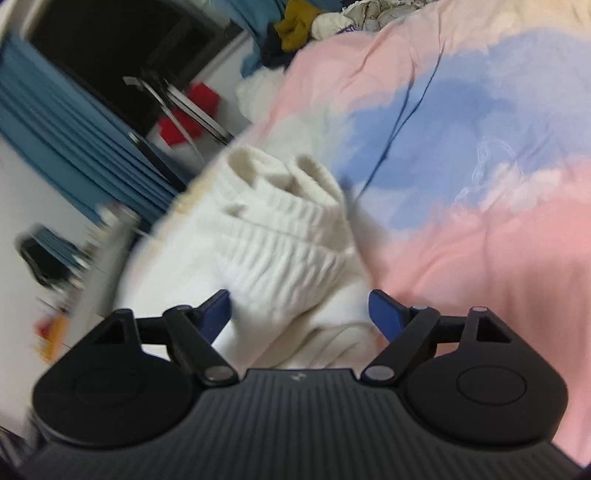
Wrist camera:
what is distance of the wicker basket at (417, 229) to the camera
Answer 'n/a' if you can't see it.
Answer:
n/a
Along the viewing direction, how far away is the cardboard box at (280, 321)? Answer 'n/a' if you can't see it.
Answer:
n/a
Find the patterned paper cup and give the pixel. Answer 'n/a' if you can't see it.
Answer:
n/a
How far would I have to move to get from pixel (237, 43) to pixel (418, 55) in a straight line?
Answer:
1.390 m
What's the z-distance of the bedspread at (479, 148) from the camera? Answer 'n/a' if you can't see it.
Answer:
0.189 m
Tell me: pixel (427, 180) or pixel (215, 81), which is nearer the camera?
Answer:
pixel (427, 180)
